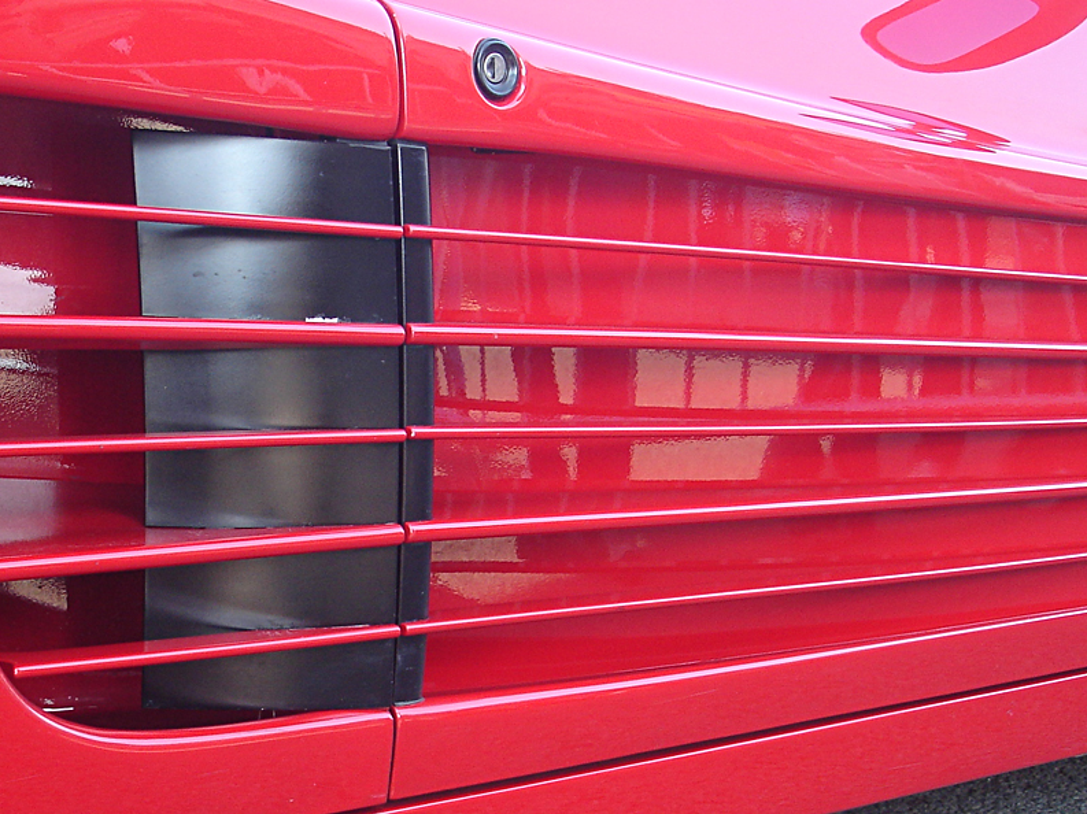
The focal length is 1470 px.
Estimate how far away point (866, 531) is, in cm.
105.5
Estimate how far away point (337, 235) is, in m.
0.817
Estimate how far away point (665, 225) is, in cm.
92.8
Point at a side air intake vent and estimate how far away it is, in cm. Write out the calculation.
Location: (169, 398)
Edge pixels: (14, 102), (322, 705)
Size in pixels = sqrt((322 - 14)**2 + (705 - 102)**2) = 677 px
Real size ~ 37.6 cm
Distance from the camera = focal length * real size / size in pixels = 1470 * 37.6 / 677 = 81.6 cm
